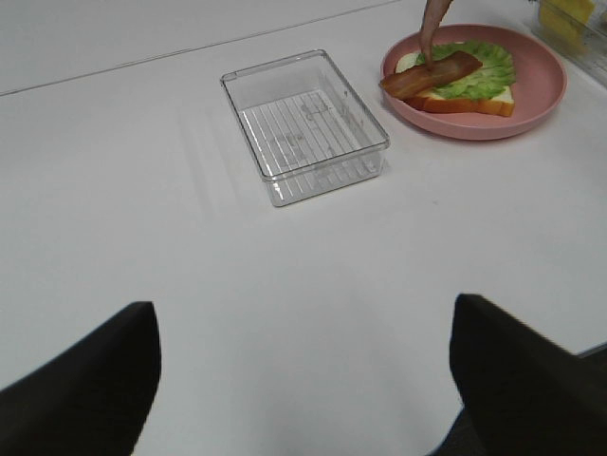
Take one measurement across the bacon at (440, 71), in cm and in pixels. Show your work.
Real size ≈ 11.5 cm
Edges: (386, 91), (476, 59)
Size in pixels = √((476 − 386)² + (91 − 59)²) = 96 px
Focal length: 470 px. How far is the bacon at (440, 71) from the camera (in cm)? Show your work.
Distance = focal length × real size / size in pixels = 470 × 11.5 / 96 = 56.3 cm
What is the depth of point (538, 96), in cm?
54.8
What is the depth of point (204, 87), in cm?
62.3
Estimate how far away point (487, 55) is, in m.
0.577
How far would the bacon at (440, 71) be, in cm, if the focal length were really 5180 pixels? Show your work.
Distance = focal length × real size / size in pixels = 5180 × 11.5 / 96 = 620.5 cm
